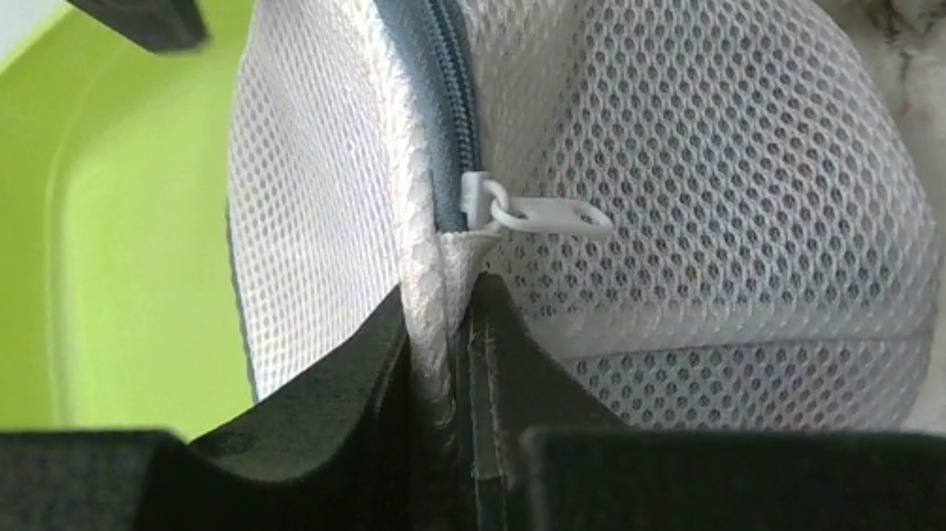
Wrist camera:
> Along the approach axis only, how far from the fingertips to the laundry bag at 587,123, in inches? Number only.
1.3
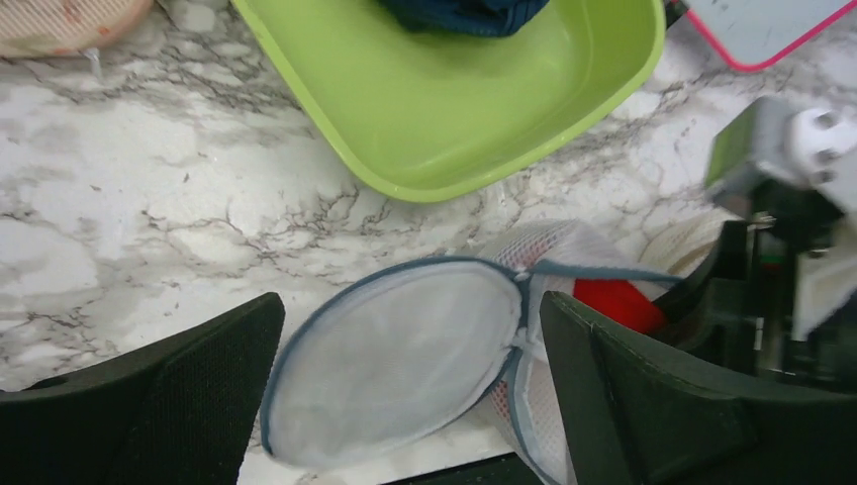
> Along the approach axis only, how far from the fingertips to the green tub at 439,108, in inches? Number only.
9.2
